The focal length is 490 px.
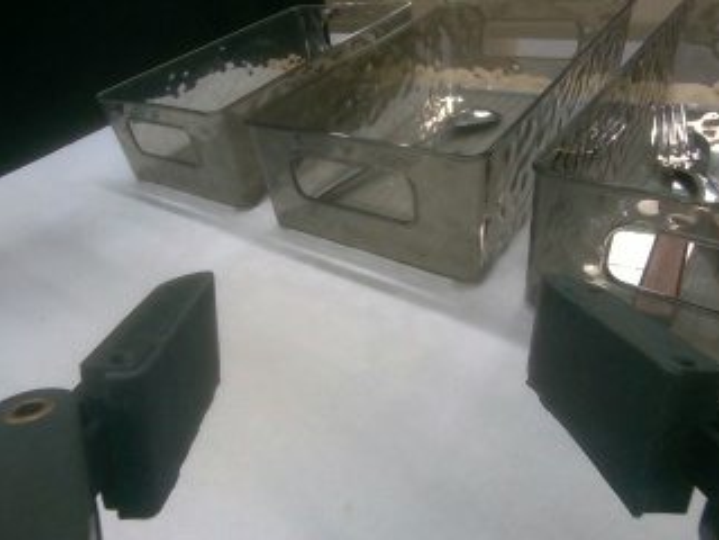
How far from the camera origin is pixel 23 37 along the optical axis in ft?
1.68

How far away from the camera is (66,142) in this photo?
1.891ft

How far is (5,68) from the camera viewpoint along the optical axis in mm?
507

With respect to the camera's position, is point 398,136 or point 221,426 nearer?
point 221,426

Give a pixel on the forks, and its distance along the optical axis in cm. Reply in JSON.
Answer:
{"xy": [688, 151], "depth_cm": 33.3}

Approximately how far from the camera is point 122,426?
6.2 cm

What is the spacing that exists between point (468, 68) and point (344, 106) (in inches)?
6.45

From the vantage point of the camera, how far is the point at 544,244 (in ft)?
0.72

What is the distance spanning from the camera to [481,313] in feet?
0.82

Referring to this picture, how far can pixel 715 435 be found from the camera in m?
0.06

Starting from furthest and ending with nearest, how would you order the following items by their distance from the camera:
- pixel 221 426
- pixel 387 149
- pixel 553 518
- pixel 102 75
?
pixel 102 75, pixel 387 149, pixel 221 426, pixel 553 518

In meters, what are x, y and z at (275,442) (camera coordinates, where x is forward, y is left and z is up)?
(0.207, 0.036, -0.073)

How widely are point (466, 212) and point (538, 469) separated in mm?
115

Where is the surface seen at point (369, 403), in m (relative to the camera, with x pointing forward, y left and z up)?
(0.216, -0.004, -0.059)

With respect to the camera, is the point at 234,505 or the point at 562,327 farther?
the point at 234,505

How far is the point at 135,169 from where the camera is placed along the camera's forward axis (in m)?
0.42

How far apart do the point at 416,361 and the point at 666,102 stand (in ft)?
1.02

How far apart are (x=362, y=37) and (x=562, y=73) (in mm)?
196
